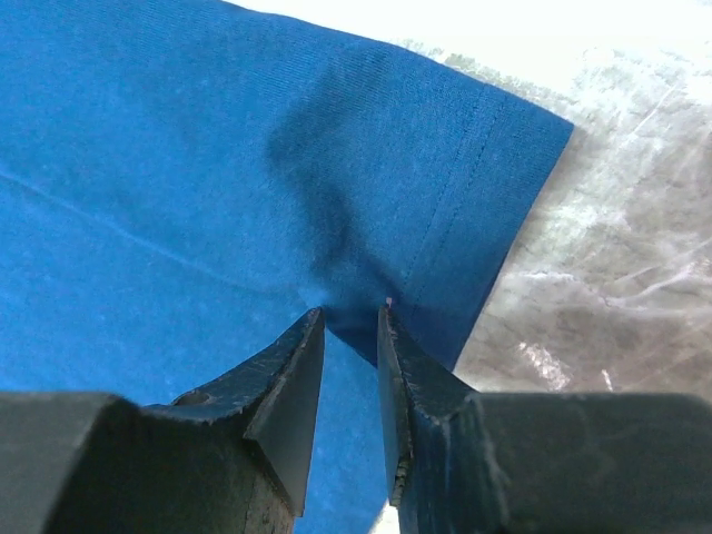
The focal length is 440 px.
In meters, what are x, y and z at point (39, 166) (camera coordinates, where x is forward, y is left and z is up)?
(0.162, 0.122, 0.037)

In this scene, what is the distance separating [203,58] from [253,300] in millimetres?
87

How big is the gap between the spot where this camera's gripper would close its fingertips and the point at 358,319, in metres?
0.01

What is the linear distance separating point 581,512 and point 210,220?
5.79 inches

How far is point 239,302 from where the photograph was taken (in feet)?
0.57

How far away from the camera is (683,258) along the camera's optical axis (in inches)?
5.13

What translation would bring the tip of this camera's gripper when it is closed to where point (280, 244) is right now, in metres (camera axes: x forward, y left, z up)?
(0.001, 0.023, 0.026)

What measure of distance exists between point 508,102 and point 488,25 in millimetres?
21

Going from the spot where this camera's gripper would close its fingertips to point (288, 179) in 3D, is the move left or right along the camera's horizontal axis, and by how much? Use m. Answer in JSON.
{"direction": "left", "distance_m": 0.019}

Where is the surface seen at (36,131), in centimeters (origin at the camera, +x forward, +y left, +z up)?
(15.7, 11.9, 4.8)

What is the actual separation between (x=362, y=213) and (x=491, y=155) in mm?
44

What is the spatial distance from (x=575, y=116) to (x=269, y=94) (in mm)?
89

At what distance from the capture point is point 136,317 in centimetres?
18.9

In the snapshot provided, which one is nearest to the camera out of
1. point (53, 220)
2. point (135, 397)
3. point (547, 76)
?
point (547, 76)

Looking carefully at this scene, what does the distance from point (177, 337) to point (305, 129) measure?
0.11m

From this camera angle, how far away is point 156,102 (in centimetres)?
14.1

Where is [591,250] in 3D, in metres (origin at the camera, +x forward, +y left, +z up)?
(0.136, -0.071, 0.004)

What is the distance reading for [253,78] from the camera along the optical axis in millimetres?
131

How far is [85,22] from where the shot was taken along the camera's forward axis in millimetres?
137

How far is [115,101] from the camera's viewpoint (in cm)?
14.5

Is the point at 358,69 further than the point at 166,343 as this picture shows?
No

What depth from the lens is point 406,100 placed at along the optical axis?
5.03 inches

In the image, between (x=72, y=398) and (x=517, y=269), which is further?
(x=517, y=269)

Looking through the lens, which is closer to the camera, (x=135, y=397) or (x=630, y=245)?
(x=630, y=245)

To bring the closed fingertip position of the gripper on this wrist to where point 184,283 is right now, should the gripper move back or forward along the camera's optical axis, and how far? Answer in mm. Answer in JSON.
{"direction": "forward", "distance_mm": 27}

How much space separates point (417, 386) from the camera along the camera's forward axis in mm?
83

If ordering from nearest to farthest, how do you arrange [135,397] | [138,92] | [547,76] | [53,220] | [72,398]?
[72,398]
[547,76]
[138,92]
[53,220]
[135,397]
